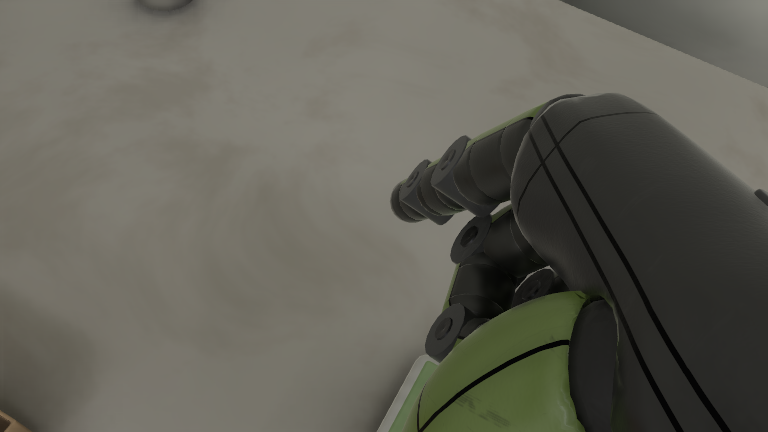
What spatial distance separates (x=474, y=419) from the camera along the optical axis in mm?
101

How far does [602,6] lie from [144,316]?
377mm

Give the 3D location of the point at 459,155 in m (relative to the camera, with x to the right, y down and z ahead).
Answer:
(0.019, -0.015, 0.179)

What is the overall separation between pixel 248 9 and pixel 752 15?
31.7 cm

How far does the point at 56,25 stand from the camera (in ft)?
1.294

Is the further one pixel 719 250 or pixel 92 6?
pixel 92 6

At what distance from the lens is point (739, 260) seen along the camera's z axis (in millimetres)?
86

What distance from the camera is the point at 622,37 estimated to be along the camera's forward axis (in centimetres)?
42.1

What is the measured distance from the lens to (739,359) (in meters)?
0.076

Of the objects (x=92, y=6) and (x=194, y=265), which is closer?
(x=194, y=265)

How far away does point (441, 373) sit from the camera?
111 millimetres

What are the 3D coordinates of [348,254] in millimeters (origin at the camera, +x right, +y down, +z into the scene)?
(-17, 18, 336)

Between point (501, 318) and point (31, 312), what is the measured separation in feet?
0.875

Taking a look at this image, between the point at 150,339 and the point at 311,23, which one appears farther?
the point at 311,23

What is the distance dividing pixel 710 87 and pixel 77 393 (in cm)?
36.1

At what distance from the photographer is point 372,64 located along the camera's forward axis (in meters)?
0.396

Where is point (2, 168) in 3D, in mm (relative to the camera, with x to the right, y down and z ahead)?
(-184, -23, 346)

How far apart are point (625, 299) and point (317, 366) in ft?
0.752

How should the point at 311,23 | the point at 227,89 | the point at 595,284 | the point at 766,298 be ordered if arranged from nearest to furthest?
the point at 766,298 < the point at 595,284 < the point at 227,89 < the point at 311,23

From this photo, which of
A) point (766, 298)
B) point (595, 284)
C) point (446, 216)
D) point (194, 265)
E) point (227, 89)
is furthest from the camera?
point (227, 89)

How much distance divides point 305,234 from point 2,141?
6.25 inches

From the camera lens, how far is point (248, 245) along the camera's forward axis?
334mm

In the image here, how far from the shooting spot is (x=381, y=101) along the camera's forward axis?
1.259 feet
